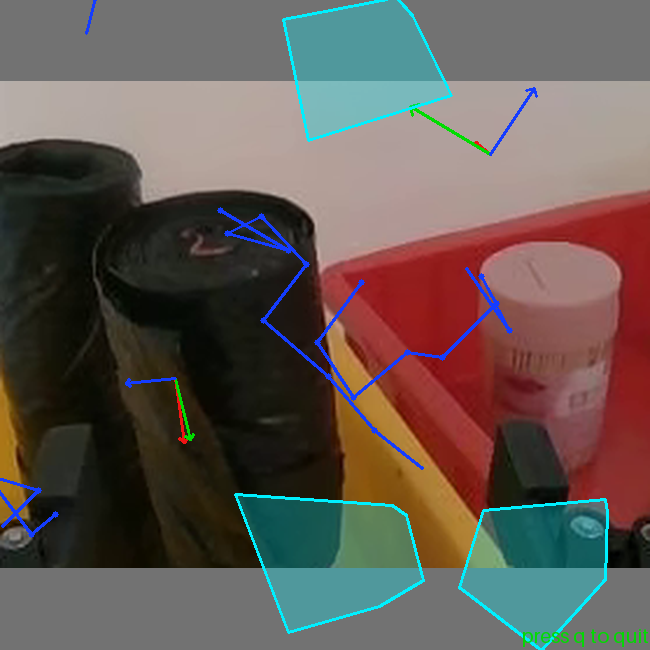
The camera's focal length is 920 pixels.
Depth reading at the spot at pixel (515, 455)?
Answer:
about 165 millimeters
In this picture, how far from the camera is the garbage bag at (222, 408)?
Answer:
about 179 millimeters
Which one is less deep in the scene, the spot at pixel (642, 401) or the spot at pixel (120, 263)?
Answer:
the spot at pixel (120, 263)
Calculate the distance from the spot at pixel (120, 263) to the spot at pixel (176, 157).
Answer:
about 267 millimeters
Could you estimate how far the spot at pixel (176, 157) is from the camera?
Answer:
about 433 millimeters
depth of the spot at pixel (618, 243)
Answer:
about 418 millimeters
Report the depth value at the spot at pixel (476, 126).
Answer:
about 477 millimeters
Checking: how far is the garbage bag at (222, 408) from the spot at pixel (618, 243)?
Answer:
about 287 millimeters
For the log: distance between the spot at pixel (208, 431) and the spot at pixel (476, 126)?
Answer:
about 335 millimeters
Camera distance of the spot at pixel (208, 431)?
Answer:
about 181 millimeters
